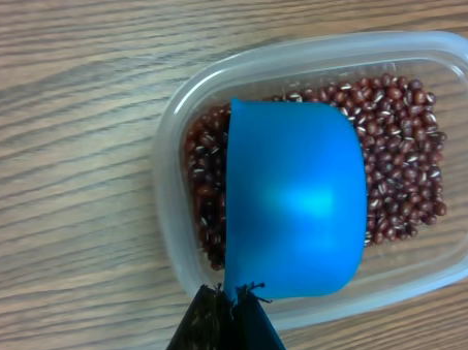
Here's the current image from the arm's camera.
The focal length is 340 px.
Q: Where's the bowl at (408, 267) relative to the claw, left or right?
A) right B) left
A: A
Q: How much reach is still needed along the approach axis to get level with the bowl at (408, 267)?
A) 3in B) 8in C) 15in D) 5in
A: D
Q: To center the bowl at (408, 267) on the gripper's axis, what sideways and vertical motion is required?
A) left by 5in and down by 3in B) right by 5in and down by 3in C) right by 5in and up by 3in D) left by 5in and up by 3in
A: B
